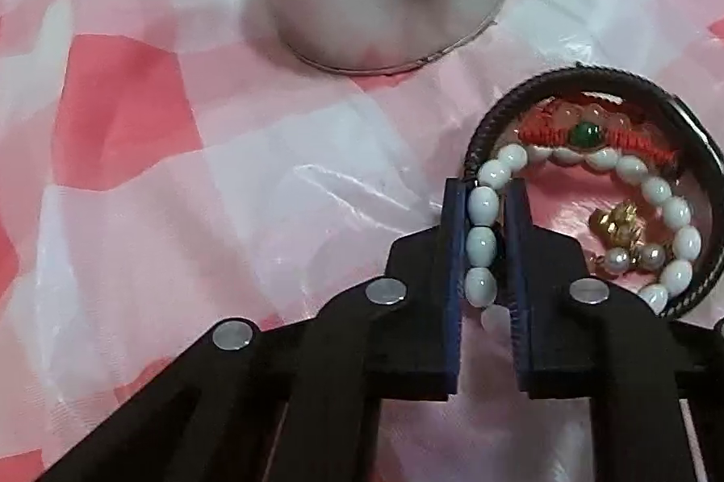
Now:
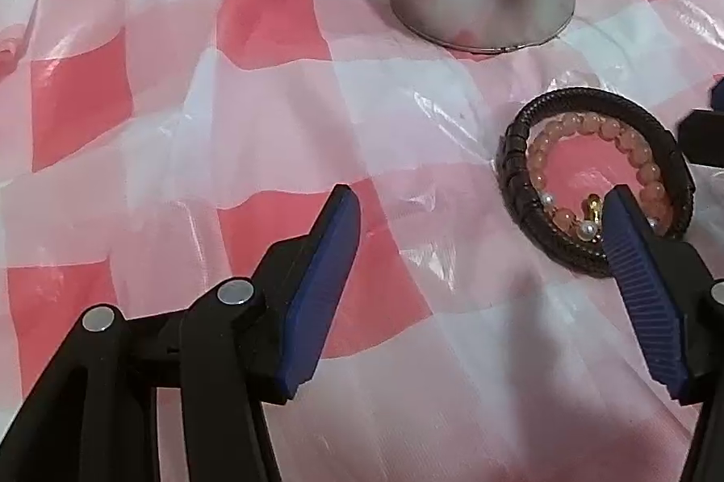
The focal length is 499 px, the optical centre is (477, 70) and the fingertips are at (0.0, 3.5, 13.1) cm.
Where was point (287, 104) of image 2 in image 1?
[164, 226]
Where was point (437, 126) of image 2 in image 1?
[349, 210]
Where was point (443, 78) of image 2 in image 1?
[350, 130]
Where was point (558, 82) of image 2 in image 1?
[507, 87]
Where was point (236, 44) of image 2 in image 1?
[87, 163]
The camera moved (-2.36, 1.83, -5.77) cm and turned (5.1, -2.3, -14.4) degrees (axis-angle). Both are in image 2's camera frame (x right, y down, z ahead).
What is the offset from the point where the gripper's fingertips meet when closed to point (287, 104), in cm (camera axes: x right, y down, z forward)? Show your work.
Match in image 1: (164, 226)
Lens distortion: too large to triangulate
Estimated depth ≈ 16.7 cm
Right of the camera ≈ -6.7 cm
Down from the camera ≈ 1.2 cm
From the fingertips = (right, down, depth) - fingertips = (-6.7, 1.2, 16.7) - (0.0, 3.5, 13.1) = (-6.7, -2.3, 3.6) cm
Is that point where the fingertips would close? no
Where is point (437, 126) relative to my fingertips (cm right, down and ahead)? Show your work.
Match in image 1: (349, 210)
Lens distortion: small
With the camera's turn undone = (349, 210) rotated by (-5.1, 2.3, 14.4) degrees = (330, 222)
Parallax in x = 330 - 437 = -107 px
Pixels from centre = 330 - 477 = -147 px
Depth = (focal length · move right - pixels from centre · move ahead) / parallax = (499 · (-2.36) - (-147) · (-5.77)) / (-107) = (-1177.64 - 848.19) / (-107) = -2025.83 / (-107) = 18.9 cm
Right of the camera = (x - centre x) · depth / focal length = (437 - 477) · 18.9 / 499 = -1.5 cm
Down from the camera = (y - centre y) · depth / focal length = (126 - 70) · 18.9 / 499 = 2.1 cm
From the fingertips = (right, down, depth) - fingertips = (-1.5, 2.1, 18.9) - (0.0, 3.5, 13.1) = (-1.5, -1.4, 5.8) cm
Is that point where the fingertips would close? no
